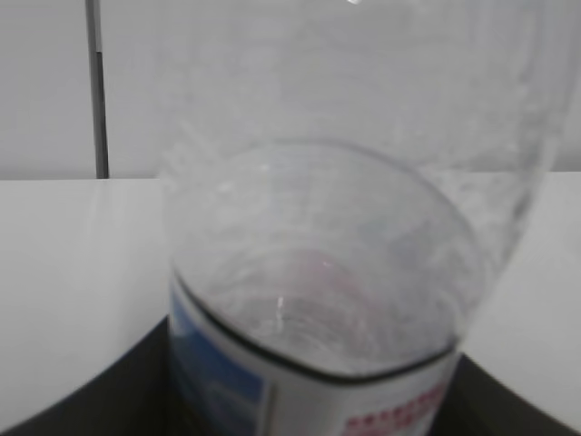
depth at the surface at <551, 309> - 11.8 inches.
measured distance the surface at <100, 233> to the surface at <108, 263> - 1.1 inches.
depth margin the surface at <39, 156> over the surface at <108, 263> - 2.3 inches.
